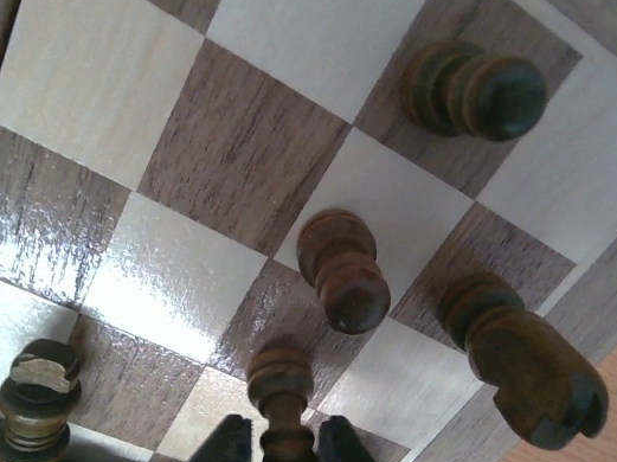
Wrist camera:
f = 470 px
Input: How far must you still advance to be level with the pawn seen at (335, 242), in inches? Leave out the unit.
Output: 0.3
